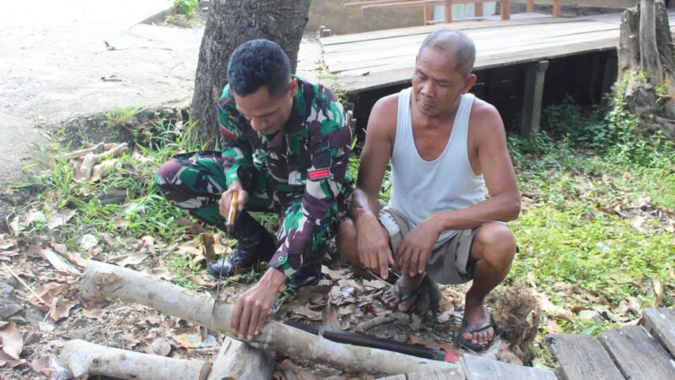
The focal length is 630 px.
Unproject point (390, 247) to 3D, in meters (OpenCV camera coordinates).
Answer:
(0.27, 0.29, 3.27)

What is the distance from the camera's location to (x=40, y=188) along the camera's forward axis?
411cm

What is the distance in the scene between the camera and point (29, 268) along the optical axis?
11.5 feet

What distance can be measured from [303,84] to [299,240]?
2.67 feet

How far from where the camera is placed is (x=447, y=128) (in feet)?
10.3

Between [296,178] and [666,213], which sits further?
[666,213]

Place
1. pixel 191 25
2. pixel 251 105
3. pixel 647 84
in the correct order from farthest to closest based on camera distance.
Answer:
1. pixel 191 25
2. pixel 647 84
3. pixel 251 105

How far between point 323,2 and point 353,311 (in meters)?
9.94

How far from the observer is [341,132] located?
3104 millimetres

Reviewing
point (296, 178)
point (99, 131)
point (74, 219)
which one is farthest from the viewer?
point (99, 131)

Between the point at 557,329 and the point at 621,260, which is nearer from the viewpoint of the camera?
the point at 557,329

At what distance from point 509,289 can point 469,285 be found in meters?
0.39

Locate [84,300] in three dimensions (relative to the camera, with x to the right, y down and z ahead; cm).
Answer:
(-132, 57, 329)

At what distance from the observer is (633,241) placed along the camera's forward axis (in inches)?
183

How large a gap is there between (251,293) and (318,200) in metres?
0.62

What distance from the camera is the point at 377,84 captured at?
5.77m

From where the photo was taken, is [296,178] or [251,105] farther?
[296,178]

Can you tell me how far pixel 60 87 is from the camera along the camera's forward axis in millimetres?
5391

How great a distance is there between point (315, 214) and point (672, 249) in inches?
117

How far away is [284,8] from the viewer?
424 cm

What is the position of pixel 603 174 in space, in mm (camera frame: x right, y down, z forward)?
(2660, -156, 6316)

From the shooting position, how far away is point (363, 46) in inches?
333

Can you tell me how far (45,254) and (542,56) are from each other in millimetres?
5570
